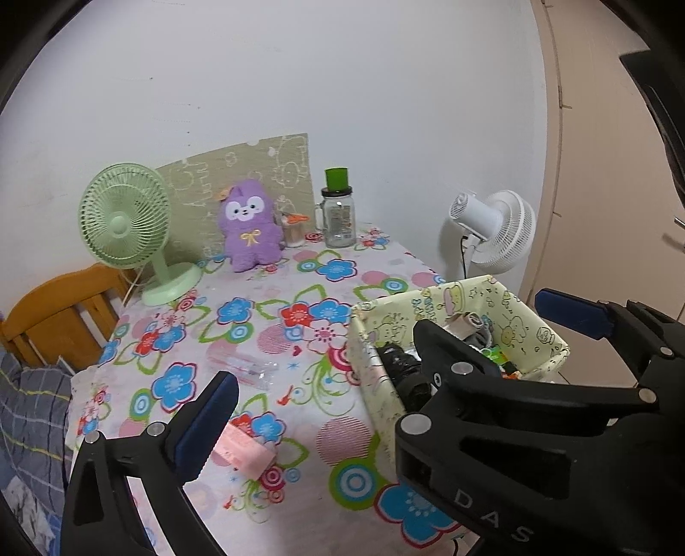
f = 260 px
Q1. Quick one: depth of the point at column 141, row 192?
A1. 33.3 centimeters

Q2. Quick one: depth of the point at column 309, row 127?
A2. 56.4 centimeters

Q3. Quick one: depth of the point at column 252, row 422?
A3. 26.8 centimeters

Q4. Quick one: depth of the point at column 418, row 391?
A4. 19.2 centimeters

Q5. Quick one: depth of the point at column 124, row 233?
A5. 34.1 centimeters

